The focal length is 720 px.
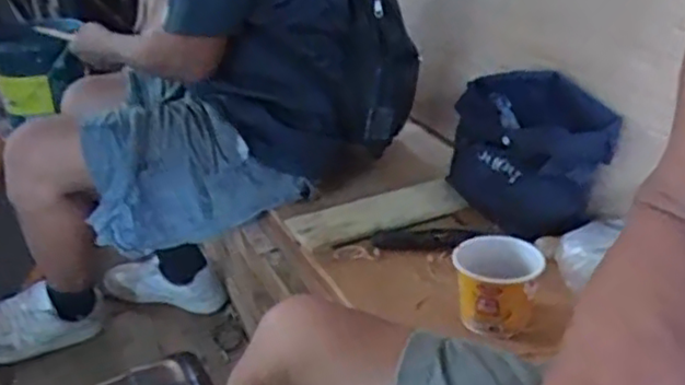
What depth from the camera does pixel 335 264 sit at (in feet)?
3.072

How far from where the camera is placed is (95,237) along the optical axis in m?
1.070

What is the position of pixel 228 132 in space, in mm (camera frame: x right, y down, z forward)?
(-159, -83, 1005)

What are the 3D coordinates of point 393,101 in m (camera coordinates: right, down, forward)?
(0.079, -0.143, 1.129)

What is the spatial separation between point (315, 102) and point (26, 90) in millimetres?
1458

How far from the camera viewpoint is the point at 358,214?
1011 mm

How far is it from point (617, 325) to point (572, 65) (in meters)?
0.731

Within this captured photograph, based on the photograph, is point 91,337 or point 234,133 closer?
point 234,133

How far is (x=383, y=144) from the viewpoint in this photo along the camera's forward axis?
3.629 ft

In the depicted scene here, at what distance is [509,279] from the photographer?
74.9cm

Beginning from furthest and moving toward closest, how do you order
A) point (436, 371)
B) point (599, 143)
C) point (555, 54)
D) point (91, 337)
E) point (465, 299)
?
1. point (91, 337)
2. point (555, 54)
3. point (599, 143)
4. point (465, 299)
5. point (436, 371)

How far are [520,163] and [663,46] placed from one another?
0.760 ft

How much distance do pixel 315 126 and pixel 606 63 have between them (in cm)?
41.2

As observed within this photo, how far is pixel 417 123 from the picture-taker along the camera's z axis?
1200 mm

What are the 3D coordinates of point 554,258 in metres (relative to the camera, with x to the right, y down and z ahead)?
(0.258, 0.081, 0.884)

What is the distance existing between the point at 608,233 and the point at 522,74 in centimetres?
27.0

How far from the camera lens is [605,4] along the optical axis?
0.997 metres

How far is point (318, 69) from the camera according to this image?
3.415ft

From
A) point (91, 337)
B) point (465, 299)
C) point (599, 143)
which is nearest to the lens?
point (465, 299)

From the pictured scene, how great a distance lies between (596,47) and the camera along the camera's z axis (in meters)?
0.977

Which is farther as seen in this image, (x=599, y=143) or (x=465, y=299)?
(x=599, y=143)

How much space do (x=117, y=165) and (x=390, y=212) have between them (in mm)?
391

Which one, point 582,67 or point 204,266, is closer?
point 582,67
